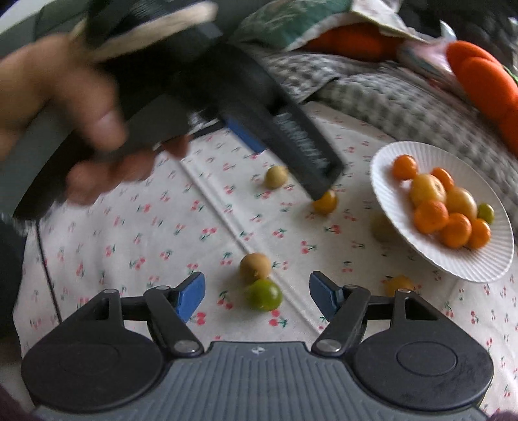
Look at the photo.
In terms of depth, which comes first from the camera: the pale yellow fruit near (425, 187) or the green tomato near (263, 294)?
green tomato

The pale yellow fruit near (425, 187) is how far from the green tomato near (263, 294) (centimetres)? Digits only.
20.2

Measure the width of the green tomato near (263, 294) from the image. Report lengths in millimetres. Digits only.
28

